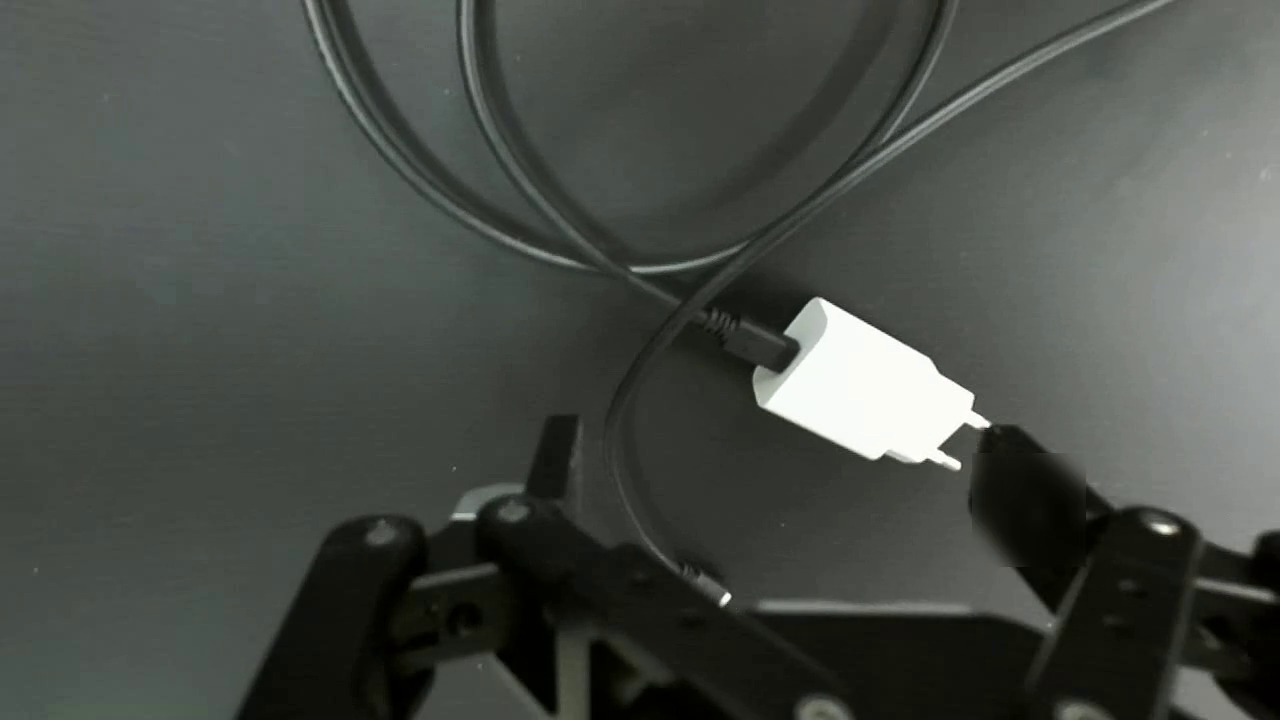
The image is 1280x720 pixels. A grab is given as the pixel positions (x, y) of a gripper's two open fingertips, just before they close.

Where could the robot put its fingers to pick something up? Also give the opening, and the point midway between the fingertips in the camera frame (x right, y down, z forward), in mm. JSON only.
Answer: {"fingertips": [[750, 418], [888, 286]], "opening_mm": 66, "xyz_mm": [59, -3, 252]}

